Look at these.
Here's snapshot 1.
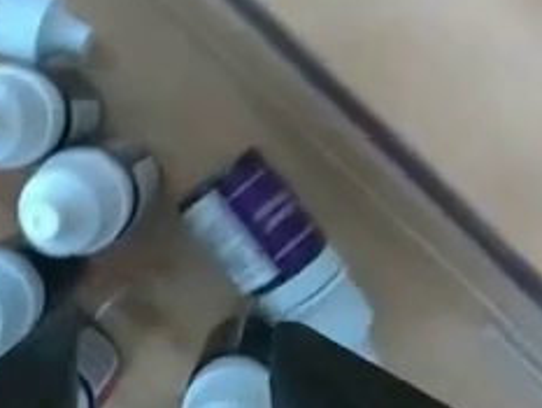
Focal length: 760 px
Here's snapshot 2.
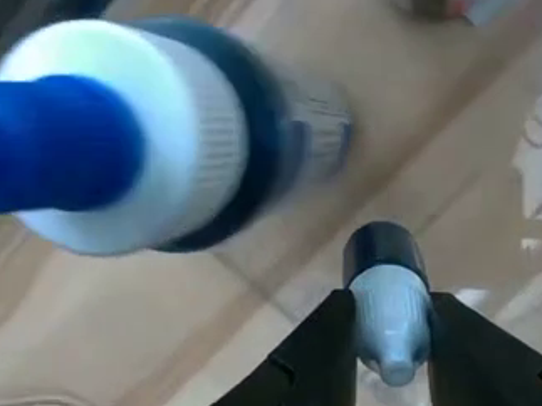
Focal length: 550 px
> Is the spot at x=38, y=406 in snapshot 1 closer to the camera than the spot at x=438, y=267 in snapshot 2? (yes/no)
yes
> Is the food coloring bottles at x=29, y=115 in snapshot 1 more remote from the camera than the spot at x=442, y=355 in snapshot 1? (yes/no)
no
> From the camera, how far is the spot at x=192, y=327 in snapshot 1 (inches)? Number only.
6.5
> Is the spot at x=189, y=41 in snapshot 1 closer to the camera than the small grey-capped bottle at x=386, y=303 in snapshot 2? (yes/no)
no
